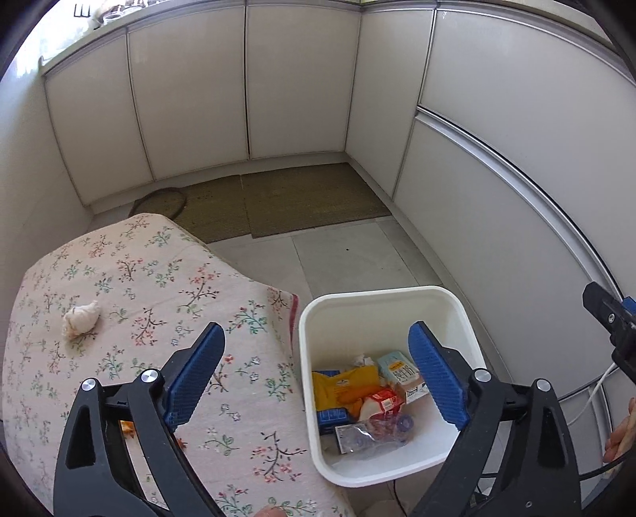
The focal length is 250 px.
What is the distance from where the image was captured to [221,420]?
19.1cm

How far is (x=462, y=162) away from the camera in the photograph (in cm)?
43.8

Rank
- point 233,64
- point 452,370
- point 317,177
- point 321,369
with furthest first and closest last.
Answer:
point 317,177 > point 233,64 > point 321,369 > point 452,370

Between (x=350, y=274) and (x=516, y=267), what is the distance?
0.423 m

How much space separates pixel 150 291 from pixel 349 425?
38.7cm

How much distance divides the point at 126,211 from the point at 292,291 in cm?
81.3

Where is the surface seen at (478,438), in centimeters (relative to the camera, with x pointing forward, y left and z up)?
(4.0, -4.1, -4.6)

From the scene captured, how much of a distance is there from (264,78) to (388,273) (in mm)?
762

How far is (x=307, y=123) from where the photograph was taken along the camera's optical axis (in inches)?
33.14

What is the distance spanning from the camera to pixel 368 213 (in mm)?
837

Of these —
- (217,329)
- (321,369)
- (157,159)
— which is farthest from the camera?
(157,159)

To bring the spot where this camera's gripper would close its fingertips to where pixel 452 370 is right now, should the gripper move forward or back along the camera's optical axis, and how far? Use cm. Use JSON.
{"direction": "back", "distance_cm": 5.9}

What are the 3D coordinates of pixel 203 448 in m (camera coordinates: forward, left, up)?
(0.167, 0.113, -0.186)

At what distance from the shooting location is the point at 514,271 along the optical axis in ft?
1.192

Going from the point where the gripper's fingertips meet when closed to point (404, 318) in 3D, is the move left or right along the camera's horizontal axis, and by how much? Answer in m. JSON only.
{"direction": "right", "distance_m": 0.125}

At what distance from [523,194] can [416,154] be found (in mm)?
330

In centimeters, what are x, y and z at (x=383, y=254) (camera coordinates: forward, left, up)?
(71.7, -19.7, 1.7)

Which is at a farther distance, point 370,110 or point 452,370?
point 370,110

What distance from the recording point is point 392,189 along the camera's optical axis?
2.409 ft

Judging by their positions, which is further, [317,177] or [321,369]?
[317,177]

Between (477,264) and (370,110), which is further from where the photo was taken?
(370,110)

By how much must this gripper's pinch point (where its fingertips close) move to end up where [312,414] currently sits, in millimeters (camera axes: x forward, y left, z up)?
(72, 5, -113)

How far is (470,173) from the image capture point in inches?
16.77

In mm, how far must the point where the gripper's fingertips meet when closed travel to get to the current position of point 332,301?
164

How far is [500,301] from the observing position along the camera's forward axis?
0.408 m

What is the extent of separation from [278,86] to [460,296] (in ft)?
2.858

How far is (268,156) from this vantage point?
2.960ft
